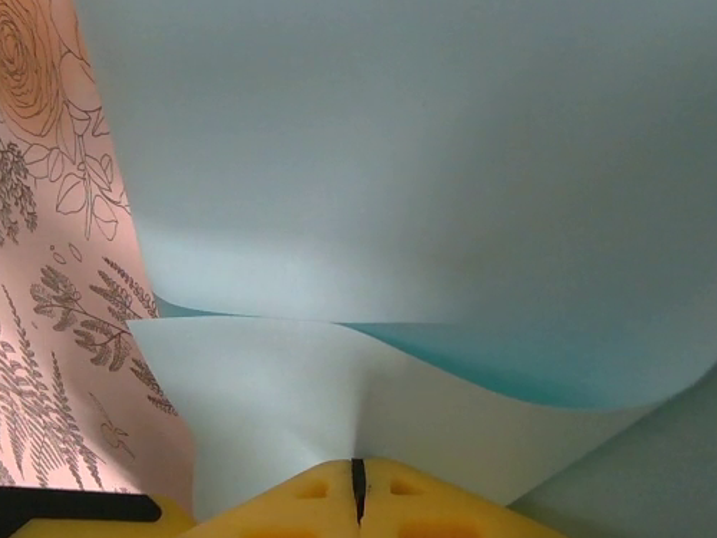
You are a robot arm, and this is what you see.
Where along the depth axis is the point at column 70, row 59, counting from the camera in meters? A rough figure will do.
0.11 m
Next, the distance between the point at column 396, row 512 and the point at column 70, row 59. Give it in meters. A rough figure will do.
0.10 m
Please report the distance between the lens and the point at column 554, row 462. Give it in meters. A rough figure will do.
0.07 m
